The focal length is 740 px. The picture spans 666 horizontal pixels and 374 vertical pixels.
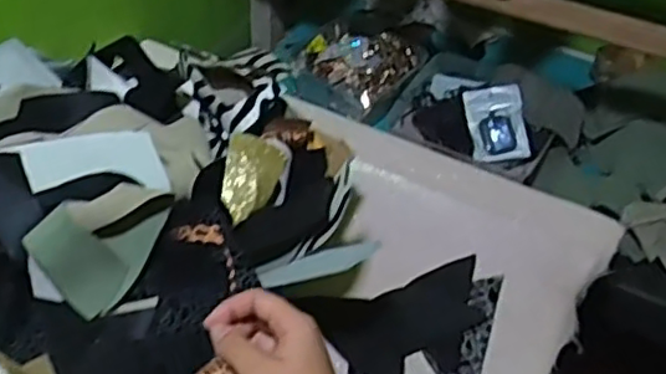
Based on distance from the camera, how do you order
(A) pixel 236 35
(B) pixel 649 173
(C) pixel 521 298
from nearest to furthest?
(C) pixel 521 298
(B) pixel 649 173
(A) pixel 236 35

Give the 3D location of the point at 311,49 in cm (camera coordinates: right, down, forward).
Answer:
(-3.5, -20.3, 108.4)

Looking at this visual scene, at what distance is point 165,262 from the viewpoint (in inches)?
22.65

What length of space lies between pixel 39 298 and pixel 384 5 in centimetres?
86.1

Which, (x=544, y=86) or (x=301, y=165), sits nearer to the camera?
(x=301, y=165)

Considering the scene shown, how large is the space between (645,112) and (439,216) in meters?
0.40

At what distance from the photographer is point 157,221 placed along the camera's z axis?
0.57m

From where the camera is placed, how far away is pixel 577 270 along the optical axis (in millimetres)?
771

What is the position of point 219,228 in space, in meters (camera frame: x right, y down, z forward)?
(-0.090, 0.032, 0.571)

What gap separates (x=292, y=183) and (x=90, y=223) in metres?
0.20

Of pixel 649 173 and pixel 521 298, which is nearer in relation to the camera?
pixel 521 298

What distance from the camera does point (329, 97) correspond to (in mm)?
1040

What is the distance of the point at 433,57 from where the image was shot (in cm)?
109.1

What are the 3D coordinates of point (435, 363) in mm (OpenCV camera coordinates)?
(89, 159, 687)

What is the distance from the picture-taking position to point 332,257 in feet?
1.89

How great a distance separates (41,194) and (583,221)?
540 millimetres

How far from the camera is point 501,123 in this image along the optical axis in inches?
38.30

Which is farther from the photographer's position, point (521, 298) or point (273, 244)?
point (521, 298)

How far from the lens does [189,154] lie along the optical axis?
608 mm

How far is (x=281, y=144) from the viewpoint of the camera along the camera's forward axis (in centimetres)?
66.4

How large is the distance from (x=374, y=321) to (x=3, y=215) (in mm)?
347

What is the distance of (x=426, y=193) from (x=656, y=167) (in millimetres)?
362

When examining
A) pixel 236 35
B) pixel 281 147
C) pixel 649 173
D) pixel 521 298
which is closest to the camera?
pixel 281 147
